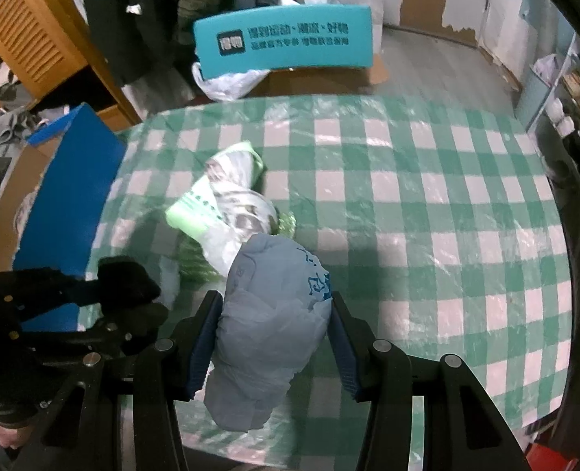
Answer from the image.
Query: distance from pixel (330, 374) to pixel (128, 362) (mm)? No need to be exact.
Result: 164 mm
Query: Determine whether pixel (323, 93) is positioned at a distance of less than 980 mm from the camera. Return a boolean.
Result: True
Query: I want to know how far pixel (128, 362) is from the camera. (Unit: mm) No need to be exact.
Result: 65 mm
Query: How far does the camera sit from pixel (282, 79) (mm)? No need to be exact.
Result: 445 mm
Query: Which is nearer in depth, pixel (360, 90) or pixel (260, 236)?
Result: Pixel (260, 236)
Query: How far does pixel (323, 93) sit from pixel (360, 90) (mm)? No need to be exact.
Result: 94 mm
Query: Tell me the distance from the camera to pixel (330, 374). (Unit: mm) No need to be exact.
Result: 183 mm
